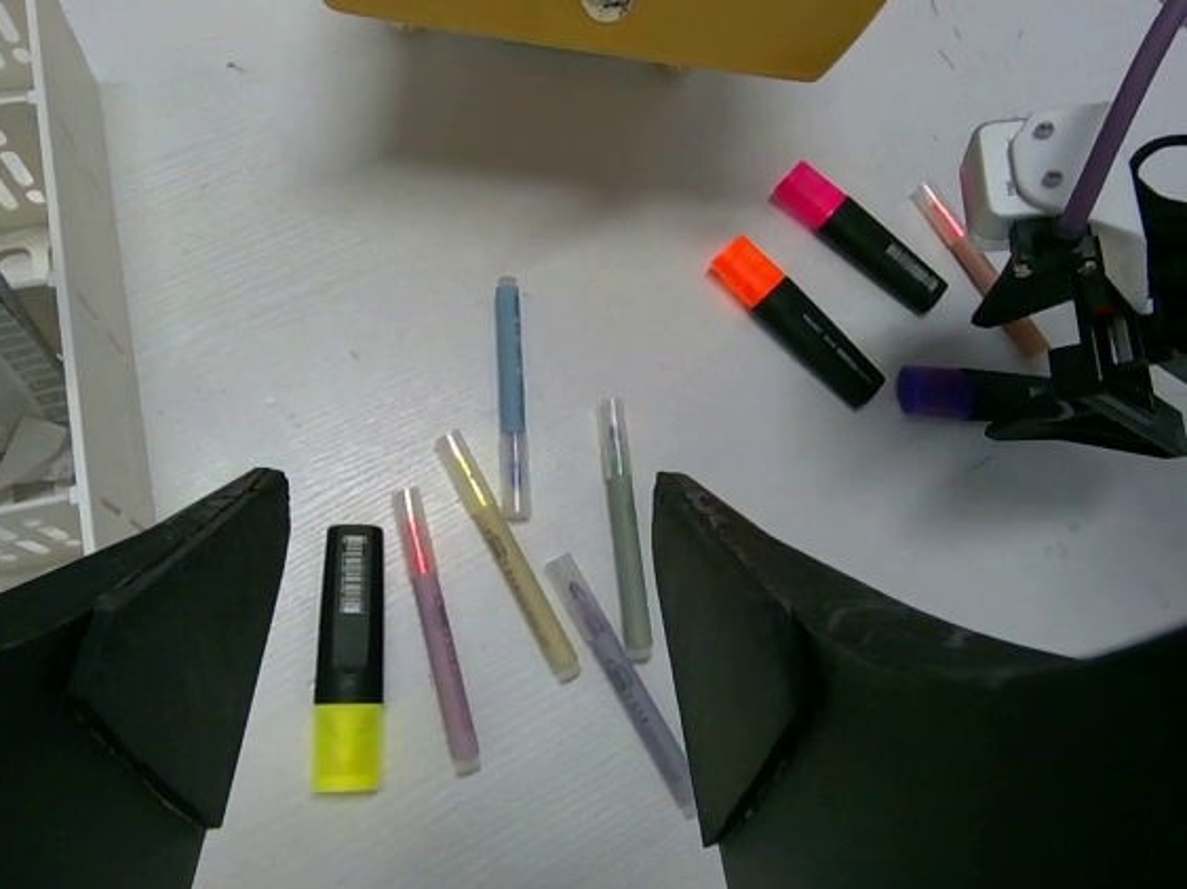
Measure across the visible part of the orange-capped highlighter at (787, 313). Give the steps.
Actual span ~ 10.4 cm
Edges: (725, 251), (871, 397)
Span in pixels = sqrt((871 - 725)**2 + (397 - 251)**2) = 206 px
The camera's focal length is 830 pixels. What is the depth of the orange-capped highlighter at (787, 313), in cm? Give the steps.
Depth = focal length * actual span / span in pixels = 830 * 10.4 / 206 = 41.9 cm
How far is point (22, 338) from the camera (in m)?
0.287
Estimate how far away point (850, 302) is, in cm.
44.3
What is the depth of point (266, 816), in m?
0.323
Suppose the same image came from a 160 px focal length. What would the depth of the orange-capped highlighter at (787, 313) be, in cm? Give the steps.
Depth = focal length * actual span / span in pixels = 160 * 10.4 / 206 = 8.1 cm
